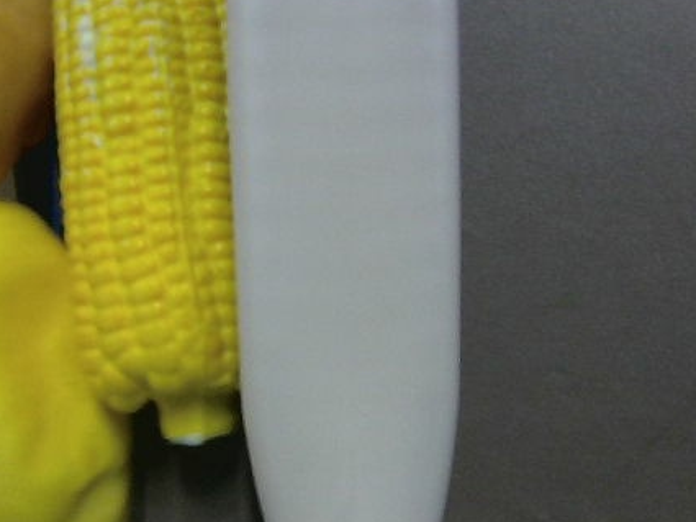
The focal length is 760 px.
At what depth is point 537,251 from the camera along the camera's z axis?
188 millimetres

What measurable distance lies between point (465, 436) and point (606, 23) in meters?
0.105

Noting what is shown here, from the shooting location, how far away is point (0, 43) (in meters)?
0.163

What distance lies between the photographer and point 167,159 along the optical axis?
148 mm

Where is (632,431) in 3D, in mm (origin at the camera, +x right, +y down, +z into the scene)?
(67, 40, 186)

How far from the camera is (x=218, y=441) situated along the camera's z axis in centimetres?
20.3

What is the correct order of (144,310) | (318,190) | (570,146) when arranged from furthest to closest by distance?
(570,146) > (144,310) > (318,190)

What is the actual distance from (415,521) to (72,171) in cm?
9.7

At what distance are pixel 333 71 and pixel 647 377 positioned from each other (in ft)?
0.370

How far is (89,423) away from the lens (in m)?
0.161

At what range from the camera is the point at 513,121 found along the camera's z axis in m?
0.189

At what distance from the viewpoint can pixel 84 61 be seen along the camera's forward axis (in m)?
0.151

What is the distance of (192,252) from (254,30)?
48mm

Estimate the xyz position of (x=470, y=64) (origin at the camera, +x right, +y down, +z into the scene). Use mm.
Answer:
(30, -48, 190)

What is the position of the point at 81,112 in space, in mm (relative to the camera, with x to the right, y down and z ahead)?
(-55, -31, 151)

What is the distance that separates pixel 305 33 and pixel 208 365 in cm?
6.7

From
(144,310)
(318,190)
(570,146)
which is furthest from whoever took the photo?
(570,146)

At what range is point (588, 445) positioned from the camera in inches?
7.37

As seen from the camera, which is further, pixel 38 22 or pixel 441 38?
pixel 38 22

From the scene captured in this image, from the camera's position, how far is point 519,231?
0.189 meters

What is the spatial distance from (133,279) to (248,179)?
0.131ft

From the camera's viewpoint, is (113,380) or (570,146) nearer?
(113,380)

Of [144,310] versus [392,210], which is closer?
[392,210]
